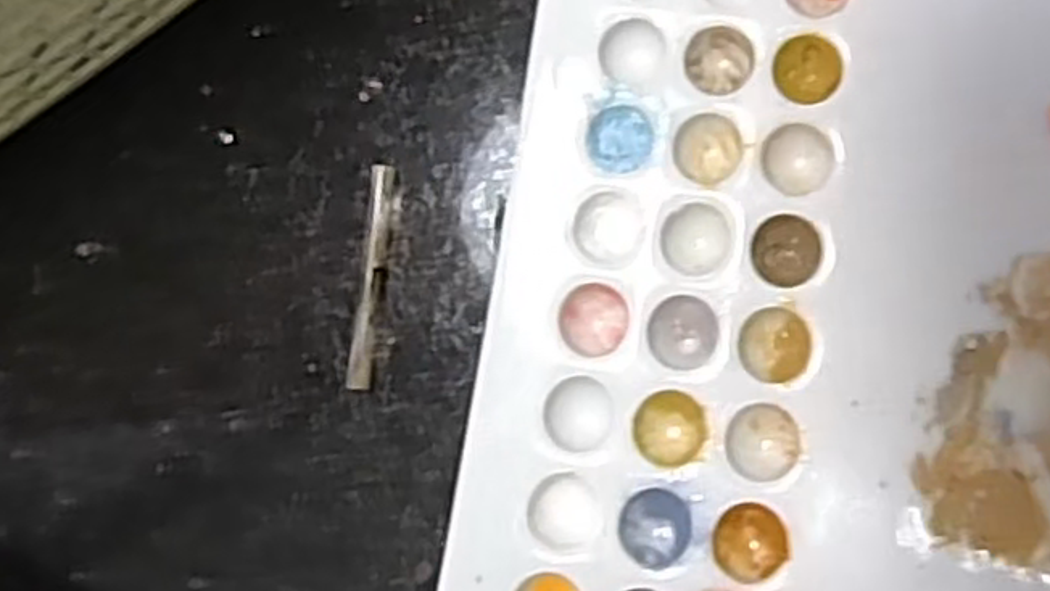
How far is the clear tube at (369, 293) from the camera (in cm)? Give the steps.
Opposite edges: (389, 164), (359, 393)
Real size ≈ 3.7 cm
Apparent size = sqrt((389 - 359)^2 + (393 - 164)^2) = 231 px
Focal length ≈ 1070 px
Distance from the camera = focal length * real size / apparent size = 1070 * 3.7 / 231 = 17.1 cm
